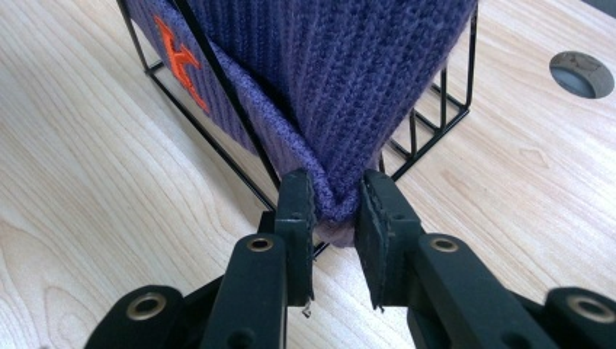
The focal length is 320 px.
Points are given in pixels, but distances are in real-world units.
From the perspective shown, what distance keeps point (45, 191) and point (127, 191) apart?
2.07 inches

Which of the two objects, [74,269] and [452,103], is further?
[452,103]

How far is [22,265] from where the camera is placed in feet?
0.60

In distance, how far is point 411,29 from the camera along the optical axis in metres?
0.06

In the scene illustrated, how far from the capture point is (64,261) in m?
0.18

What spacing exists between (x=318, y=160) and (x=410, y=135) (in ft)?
0.45

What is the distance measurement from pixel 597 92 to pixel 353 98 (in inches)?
11.13

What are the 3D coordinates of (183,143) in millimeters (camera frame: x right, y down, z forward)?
(-86, -22, 220)

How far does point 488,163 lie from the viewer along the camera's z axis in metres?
0.22

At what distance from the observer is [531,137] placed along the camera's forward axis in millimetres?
228

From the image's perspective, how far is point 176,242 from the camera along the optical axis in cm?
19.1

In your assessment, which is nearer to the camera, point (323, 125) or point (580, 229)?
point (323, 125)

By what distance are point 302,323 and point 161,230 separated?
10.1 centimetres

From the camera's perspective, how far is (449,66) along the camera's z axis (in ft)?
0.84

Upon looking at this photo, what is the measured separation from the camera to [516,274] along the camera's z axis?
7.39 inches

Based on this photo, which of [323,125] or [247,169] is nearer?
[323,125]

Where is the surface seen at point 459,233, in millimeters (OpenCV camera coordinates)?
(95, 37, 197)

